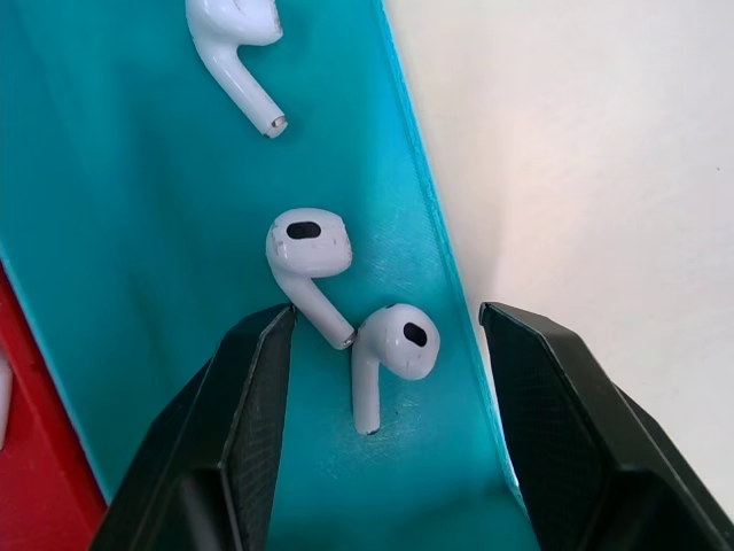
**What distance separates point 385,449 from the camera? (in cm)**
11.6

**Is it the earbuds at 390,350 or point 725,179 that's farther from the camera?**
point 725,179

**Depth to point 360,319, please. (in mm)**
109

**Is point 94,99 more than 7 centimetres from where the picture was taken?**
yes

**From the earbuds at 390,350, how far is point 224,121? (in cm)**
6.2

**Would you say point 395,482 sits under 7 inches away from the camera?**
yes

